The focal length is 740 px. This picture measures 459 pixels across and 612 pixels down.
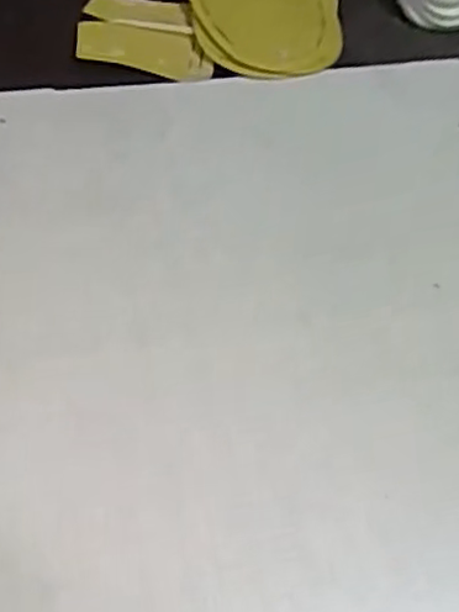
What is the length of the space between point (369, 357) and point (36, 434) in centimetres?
14.7

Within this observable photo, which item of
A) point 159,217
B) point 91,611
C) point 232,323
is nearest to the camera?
point 91,611

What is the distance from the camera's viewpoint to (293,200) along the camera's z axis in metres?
0.388

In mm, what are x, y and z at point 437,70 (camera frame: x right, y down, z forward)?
(128, -144, 487)

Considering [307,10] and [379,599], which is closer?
[379,599]

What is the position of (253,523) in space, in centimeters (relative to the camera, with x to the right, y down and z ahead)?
(0.9, 8.1, 26.8)

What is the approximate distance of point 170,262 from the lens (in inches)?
14.02

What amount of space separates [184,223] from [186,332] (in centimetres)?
6.9

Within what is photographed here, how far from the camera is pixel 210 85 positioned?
0.453 meters

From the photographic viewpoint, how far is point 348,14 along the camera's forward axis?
540 millimetres

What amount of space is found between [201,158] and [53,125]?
8.5 centimetres

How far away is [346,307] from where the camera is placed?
1.142ft

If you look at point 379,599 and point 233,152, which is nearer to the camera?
point 379,599

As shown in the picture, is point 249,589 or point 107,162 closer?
point 249,589

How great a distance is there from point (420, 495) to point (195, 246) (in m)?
0.156

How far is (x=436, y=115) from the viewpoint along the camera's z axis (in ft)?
1.488

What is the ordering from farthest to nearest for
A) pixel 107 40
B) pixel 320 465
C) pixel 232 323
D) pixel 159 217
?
pixel 107 40 → pixel 159 217 → pixel 232 323 → pixel 320 465

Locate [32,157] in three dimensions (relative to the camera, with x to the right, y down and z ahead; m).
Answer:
(-0.104, -0.078, 0.392)

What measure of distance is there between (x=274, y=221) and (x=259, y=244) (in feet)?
0.055

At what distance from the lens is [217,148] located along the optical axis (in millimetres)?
415

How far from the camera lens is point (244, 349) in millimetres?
322

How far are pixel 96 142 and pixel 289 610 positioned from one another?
0.271 metres

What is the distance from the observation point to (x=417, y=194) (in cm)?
40.6
